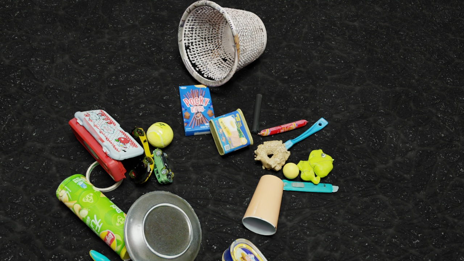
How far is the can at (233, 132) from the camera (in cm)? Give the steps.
Edge pixels: (223, 114), (237, 149)
Actual size ≈ 9.7 cm
Size in the image = √((237 - 223)² + (149 - 114)²) = 38 px
Focal length ≈ 330 px
Distance = focal length · actual size / size in the image = 330 · 9.7 / 38 = 84.2 cm
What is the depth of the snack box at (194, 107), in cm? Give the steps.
Edge pixels: (194, 85), (200, 134)
Actual size ≈ 13.8 cm
Size in the image = √((200 - 194)² + (134 - 85)²) = 49 px
Distance = focal length · actual size / size in the image = 330 · 13.8 / 49 = 92.9 cm
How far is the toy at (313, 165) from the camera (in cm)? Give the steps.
Edge pixels: (302, 179), (328, 155)
Actual size ≈ 9.2 cm
Size in the image = √((328 - 302)² + (179 - 155)²) = 35 px
Distance = focal length · actual size / size in the image = 330 · 9.2 / 35 = 86.7 cm
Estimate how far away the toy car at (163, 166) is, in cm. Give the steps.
Edge pixels: (155, 148), (167, 183)
Actual size ≈ 9.0 cm
Size in the image = √((167 - 155)² + (183 - 148)²) = 37 px
Distance = focal length · actual size / size in the image = 330 · 9.0 / 37 = 80.3 cm
